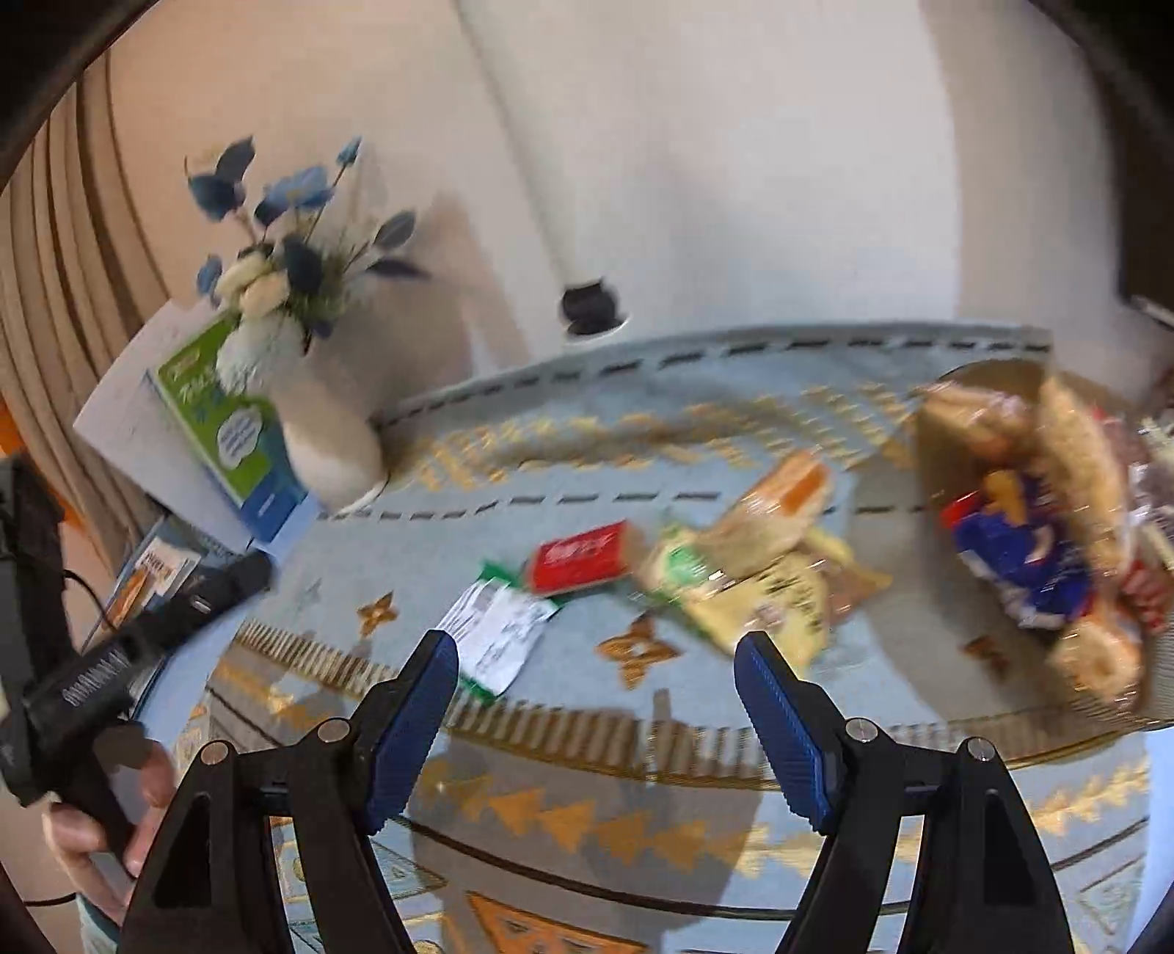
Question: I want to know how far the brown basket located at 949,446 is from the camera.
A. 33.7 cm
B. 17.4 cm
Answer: B

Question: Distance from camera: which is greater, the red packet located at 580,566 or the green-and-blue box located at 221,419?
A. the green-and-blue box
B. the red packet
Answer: A

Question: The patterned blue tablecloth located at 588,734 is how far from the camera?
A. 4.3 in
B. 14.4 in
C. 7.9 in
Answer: C

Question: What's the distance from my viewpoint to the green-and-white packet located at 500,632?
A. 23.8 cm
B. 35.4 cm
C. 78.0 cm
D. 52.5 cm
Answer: A

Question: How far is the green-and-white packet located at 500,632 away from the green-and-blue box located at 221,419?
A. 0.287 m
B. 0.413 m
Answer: B

